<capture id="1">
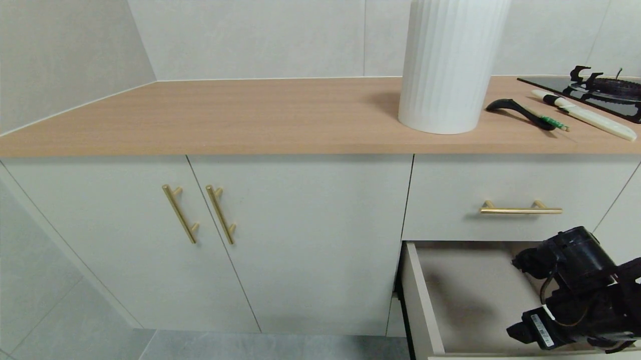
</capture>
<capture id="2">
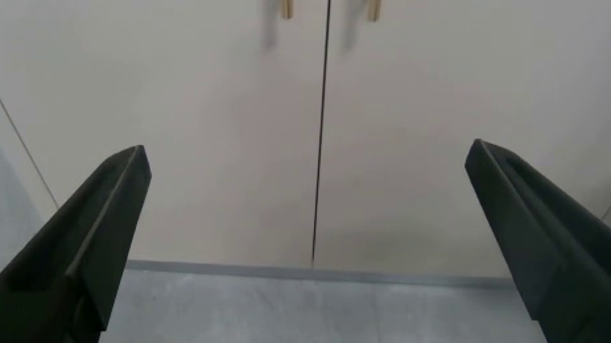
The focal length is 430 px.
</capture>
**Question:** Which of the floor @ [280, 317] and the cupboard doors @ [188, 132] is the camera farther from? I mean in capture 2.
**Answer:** floor

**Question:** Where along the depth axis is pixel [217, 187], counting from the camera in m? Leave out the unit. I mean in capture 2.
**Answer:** 0.578

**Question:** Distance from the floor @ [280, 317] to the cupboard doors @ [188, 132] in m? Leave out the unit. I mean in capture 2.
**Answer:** 0.396

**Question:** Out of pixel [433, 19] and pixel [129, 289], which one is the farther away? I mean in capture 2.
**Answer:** pixel [129, 289]

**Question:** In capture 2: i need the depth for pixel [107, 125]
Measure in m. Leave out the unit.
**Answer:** 0.504

